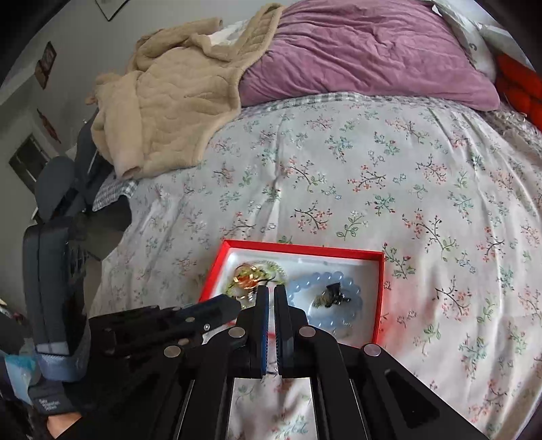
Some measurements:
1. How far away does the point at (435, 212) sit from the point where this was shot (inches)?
8.5 in
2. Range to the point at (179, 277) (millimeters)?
307 mm
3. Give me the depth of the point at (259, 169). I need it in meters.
0.365 m
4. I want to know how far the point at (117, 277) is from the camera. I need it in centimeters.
39.1 cm
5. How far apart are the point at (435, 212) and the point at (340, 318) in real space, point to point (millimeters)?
195 mm
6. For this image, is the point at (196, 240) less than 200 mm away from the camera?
No
